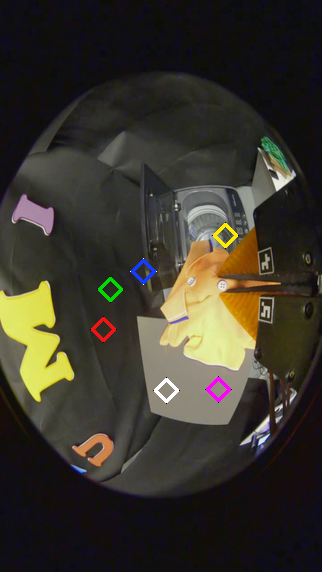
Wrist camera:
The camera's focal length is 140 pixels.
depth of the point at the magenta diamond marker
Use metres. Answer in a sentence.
The depth is 0.233m.
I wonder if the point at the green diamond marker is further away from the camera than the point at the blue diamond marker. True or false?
False.
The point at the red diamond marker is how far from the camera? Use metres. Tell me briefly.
Close to 0.556m.
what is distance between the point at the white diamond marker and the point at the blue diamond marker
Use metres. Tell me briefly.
Estimated: 0.883m.
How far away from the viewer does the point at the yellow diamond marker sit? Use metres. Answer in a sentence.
It's about 0.455m away.
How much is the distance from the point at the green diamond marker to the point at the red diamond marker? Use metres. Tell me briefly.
About 0.206m.
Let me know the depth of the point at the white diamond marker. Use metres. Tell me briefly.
Somewhere near 0.292m.
